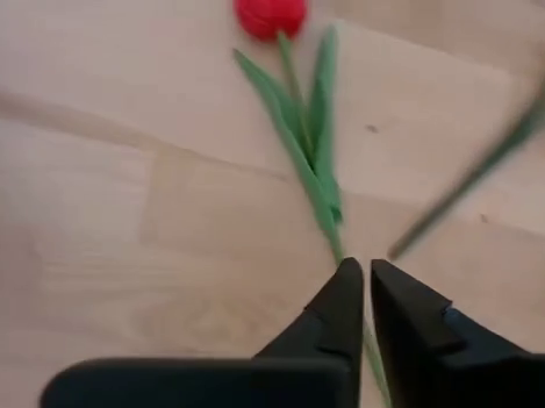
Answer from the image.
How far up or down in the gripper frame must the TCP shift to be aligned with the red tulip at 267,16? Reply in plain English.
=> In gripper coordinates, the vertical delta from the gripper's pointing axis to the red tulip at 267,16 is 8.4 centimetres up.
How far up or down in the gripper frame must the TCP shift to be aligned with the long leaf at 257,76? Reply in plain English.
=> In gripper coordinates, the vertical delta from the gripper's pointing axis to the long leaf at 257,76 is 5.6 centimetres up.
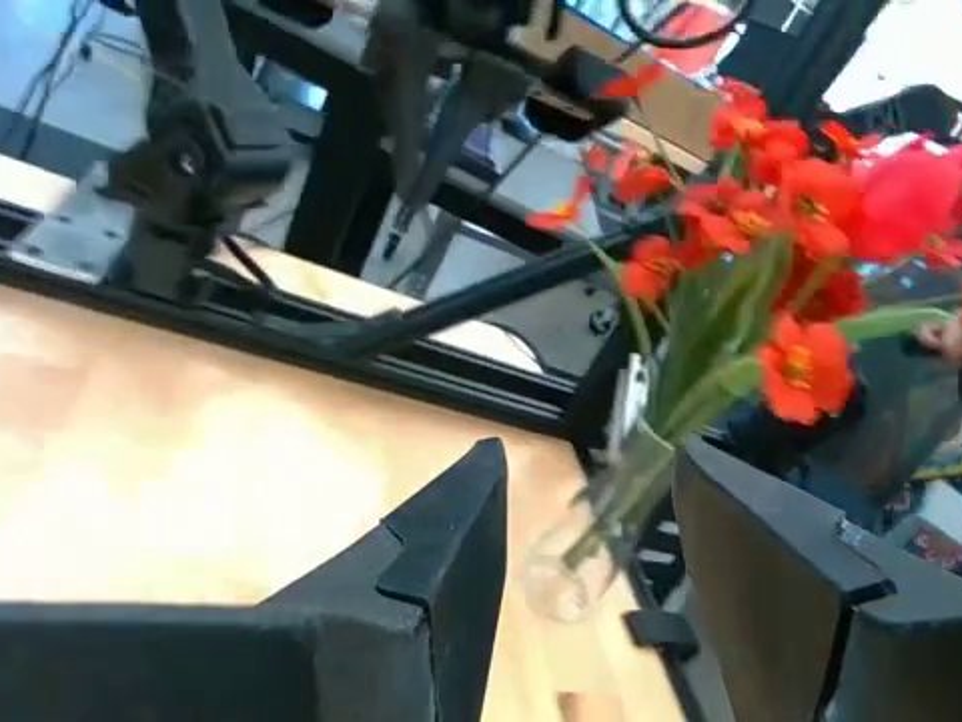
How far up or down in the gripper frame must the TCP shift to be aligned with the vase? Reply in plain English.
=> In gripper coordinates, the vertical delta from the gripper's pointing axis to the vase is 19.4 centimetres down.
